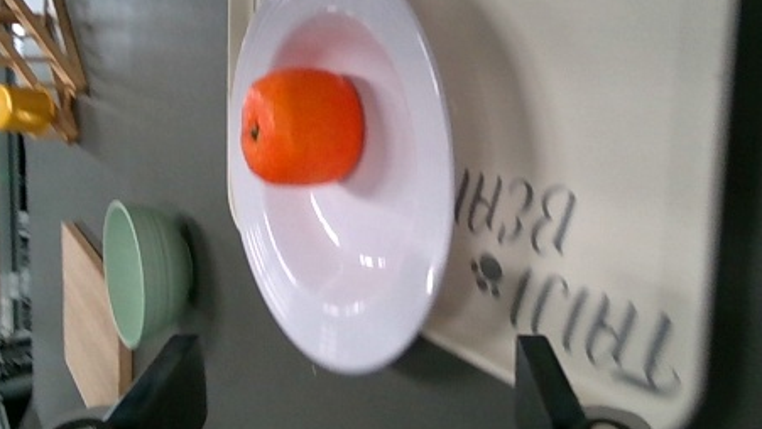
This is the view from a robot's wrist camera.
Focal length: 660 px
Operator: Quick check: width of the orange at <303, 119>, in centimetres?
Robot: about 6.8 cm
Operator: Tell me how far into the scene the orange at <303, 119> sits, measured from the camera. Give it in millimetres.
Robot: about 345 mm
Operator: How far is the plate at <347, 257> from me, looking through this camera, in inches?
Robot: about 15.6 in
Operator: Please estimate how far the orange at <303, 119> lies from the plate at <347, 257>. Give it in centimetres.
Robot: about 9.9 cm
